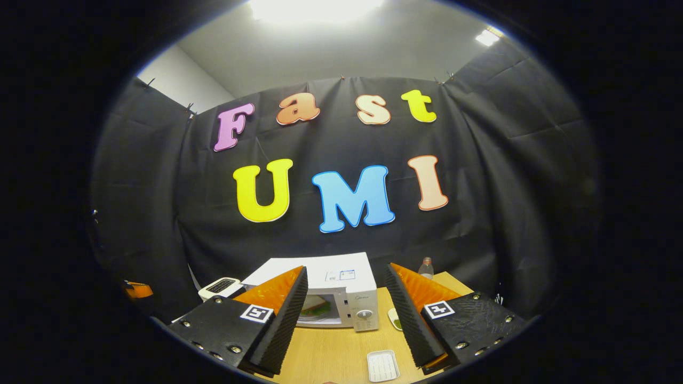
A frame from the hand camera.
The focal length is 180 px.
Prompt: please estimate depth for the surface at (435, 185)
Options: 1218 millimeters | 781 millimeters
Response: 781 millimeters

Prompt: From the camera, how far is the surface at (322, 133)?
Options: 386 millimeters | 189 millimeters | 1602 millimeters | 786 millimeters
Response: 786 millimeters

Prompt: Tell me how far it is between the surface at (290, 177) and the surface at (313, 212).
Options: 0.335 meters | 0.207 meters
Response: 0.207 meters

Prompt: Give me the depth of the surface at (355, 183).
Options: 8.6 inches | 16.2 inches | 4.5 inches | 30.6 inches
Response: 30.6 inches

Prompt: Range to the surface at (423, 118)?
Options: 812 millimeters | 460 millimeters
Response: 812 millimeters

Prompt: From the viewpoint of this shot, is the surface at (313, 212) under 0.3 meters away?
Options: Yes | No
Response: No

